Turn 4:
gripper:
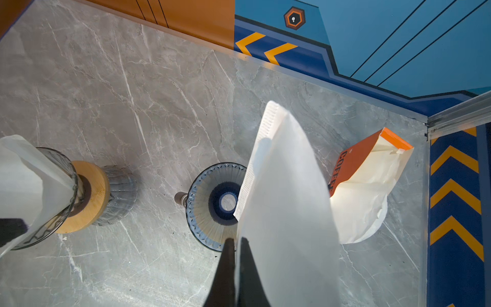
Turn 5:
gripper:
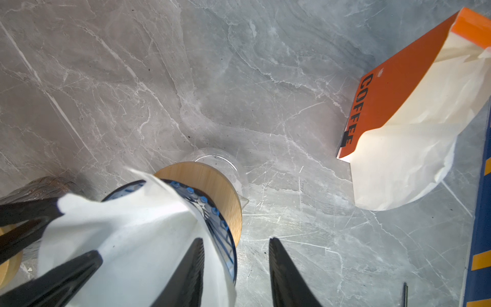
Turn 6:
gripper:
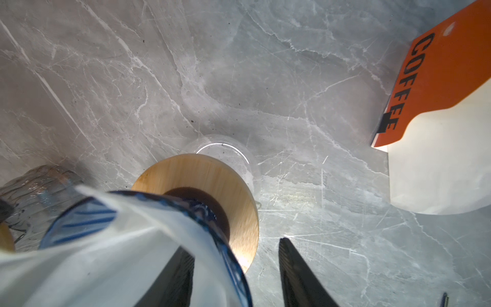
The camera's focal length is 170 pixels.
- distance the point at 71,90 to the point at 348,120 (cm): 38.5
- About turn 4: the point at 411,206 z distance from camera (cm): 38.9
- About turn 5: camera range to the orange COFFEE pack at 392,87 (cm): 18.5
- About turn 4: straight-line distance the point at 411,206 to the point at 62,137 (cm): 80.3
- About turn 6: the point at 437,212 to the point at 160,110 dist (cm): 33.6
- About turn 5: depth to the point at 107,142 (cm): 27.8
